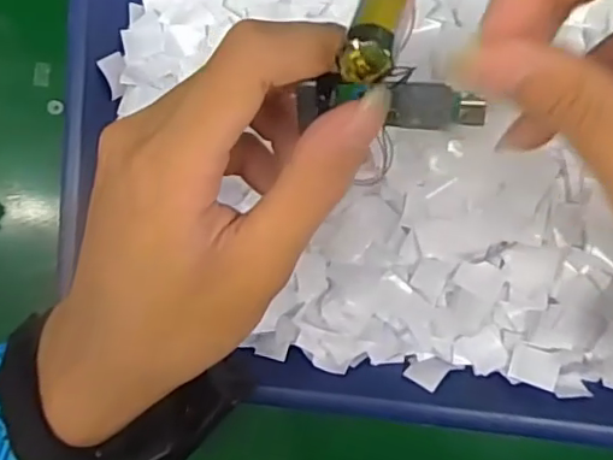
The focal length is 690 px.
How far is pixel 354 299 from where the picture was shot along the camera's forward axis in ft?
1.047

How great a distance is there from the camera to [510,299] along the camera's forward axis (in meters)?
0.306

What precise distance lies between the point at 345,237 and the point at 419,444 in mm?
158

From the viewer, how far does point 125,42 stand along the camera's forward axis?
0.320 m

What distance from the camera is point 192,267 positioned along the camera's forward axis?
0.633ft

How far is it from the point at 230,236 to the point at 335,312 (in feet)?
0.410

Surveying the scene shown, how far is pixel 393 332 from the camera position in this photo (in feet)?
1.047

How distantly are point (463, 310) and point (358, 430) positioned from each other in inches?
5.43

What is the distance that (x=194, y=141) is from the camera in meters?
0.176

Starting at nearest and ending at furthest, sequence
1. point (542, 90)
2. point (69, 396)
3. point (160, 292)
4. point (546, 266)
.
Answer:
point (542, 90), point (160, 292), point (69, 396), point (546, 266)

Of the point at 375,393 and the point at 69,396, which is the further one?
the point at 375,393

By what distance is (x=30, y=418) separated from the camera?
0.245 meters

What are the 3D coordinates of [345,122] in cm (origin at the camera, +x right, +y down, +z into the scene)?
(1.0, -3.0, 19.0)

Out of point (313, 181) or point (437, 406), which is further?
point (437, 406)

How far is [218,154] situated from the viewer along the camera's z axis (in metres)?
0.182

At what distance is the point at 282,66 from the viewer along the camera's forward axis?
17.9 cm

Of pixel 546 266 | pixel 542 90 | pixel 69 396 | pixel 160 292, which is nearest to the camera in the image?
pixel 542 90

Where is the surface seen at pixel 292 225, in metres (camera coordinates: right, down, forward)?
(-0.005, -0.001, 0.200)

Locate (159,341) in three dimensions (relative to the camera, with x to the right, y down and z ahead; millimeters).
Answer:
(-44, 33, 202)

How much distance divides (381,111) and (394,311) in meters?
0.145

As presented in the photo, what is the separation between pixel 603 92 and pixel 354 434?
0.983 feet

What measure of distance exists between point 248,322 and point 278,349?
0.354 feet
